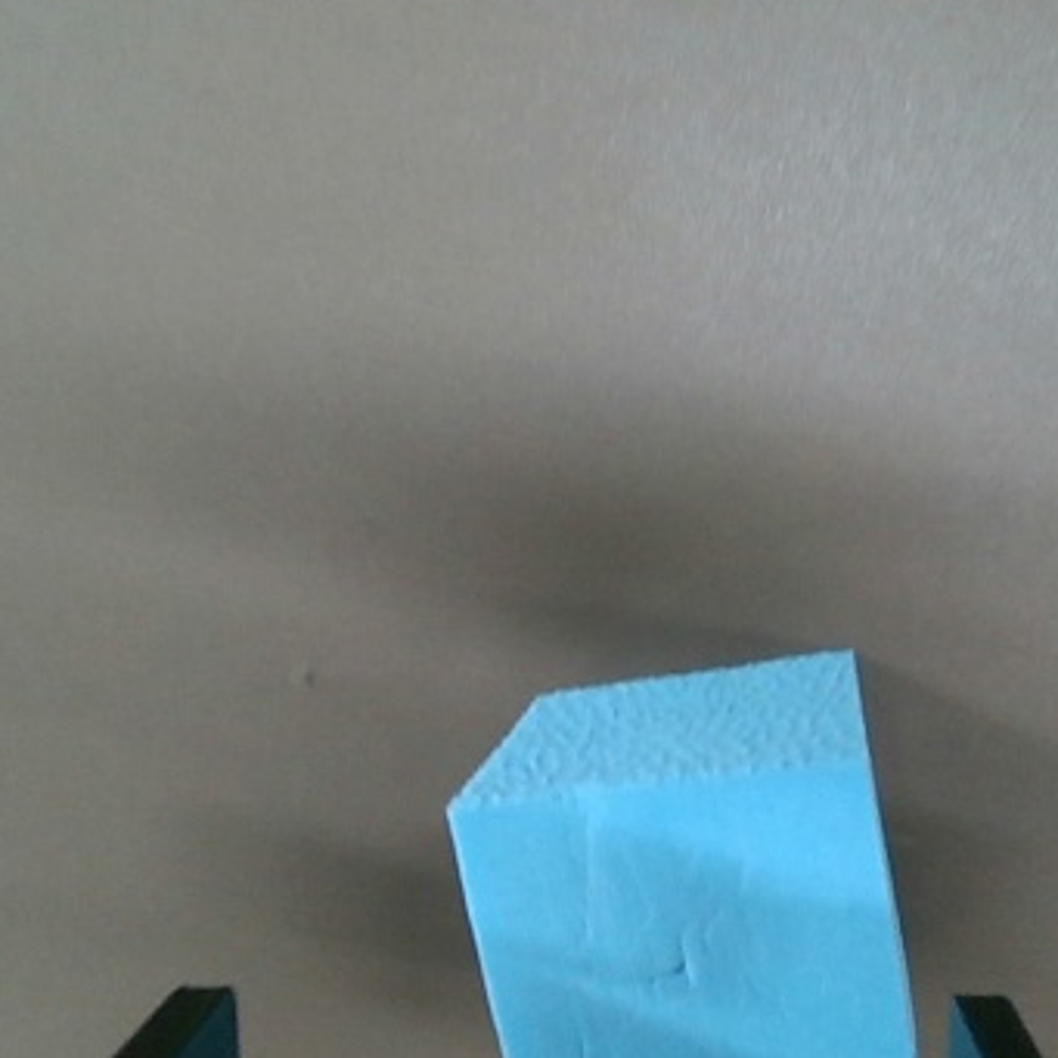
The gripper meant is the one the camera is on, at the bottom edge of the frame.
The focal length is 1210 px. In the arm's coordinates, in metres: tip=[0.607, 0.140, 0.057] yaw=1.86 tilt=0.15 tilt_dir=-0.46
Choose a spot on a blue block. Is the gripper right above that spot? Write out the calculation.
Blue block: pixel (674, 873)
Going straight down, the gripper lands at: (598, 1017)
Offset right in the image ≈ 0.012 m
Offset up in the image ≈ 0.023 m
Image right, in the arm's axes = (cos(yaw), sin(yaw)) = (cos(1.86), sin(1.86)) = (-0.285, 0.958)
Image up, in the arm's axes = (-sin(yaw), cos(yaw)) = (-0.958, -0.285)
Move = offset right * image right + offset up * image up = 0.012 * (-0.285, 0.958) + 0.023 * (-0.958, -0.285) = (-0.025, 0.005) m
Target = tip + move = (0.607, 0.140) + (-0.025, 0.005) = (0.582, 0.145) m
Length of the move = sqrt((-0.025)^2 + 0.005^2) = 0.025 m
Lined up (within 0.02 m)? 0.025 >= 0.02, so no
